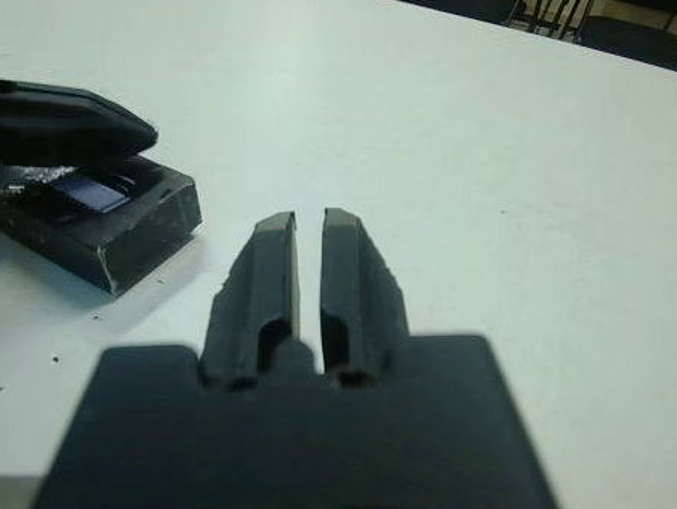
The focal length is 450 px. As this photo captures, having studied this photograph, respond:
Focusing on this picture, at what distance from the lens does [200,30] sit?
1.383 feet

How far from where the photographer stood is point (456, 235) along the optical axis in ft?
0.774

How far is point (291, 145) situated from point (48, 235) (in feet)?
0.503

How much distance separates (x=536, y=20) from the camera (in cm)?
209.8

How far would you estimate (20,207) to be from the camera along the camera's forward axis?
173 millimetres

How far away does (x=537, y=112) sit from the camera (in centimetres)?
37.1

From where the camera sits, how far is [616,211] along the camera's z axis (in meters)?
0.274

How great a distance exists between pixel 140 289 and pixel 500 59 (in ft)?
1.413

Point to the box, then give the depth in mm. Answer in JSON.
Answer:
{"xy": [139, 231], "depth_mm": 173}

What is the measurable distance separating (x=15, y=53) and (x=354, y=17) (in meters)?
0.352

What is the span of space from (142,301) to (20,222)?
0.062 m

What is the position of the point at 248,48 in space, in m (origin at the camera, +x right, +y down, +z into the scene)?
(-0.082, -0.189, 0.400)

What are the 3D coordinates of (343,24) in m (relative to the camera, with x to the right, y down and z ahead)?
(0.006, -0.254, 0.486)

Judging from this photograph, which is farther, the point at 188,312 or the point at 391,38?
the point at 391,38

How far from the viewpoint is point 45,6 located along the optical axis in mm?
425

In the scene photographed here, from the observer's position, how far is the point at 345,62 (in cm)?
40.4

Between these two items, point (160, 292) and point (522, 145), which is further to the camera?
point (522, 145)

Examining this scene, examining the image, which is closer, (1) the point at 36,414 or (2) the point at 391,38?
(1) the point at 36,414
